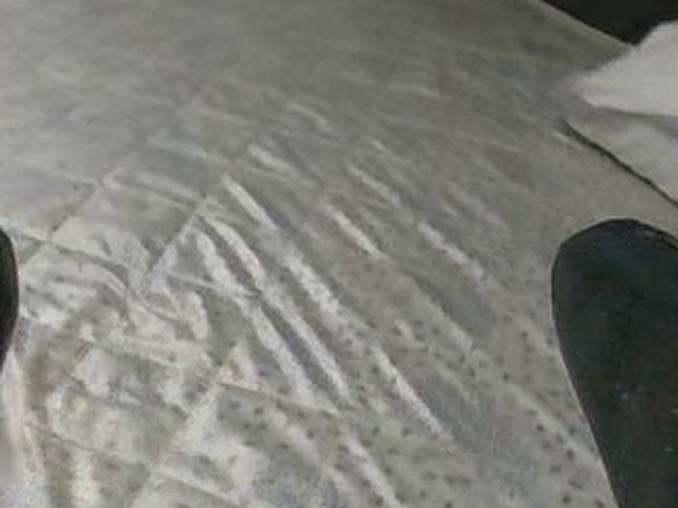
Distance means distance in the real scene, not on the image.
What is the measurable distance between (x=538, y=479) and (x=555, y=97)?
618 millimetres

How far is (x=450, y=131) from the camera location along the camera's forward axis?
95.6 centimetres

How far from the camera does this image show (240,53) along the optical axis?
102.8 centimetres

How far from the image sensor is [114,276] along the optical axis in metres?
0.656

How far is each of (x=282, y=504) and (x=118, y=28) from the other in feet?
2.326

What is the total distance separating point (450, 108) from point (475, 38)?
9.12 inches

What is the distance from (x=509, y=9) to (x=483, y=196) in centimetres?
56.6

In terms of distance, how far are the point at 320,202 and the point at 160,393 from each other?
0.281 meters

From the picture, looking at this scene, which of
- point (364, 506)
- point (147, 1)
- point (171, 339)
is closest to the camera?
point (364, 506)

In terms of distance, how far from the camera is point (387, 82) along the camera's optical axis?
1030mm

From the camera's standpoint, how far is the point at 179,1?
1136 millimetres

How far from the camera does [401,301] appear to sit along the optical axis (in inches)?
27.48

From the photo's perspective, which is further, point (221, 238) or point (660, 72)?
point (660, 72)

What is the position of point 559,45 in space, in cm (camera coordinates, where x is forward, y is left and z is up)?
(122.3, -30.3, 29.3)

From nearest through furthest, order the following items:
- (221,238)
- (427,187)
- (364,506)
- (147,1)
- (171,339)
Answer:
(364,506) → (171,339) → (221,238) → (427,187) → (147,1)

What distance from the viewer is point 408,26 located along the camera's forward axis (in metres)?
1.188

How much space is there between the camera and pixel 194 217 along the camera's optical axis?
29.01 inches

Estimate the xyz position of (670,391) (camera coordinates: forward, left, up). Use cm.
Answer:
(8.3, -3.0, -1.3)

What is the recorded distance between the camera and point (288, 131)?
2.925 ft

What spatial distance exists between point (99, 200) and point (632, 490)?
68.8 centimetres

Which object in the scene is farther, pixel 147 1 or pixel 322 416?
pixel 147 1

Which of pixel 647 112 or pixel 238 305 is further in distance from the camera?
pixel 647 112

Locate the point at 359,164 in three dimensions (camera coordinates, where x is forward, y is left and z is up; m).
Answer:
(0.861, -0.019, 0.090)
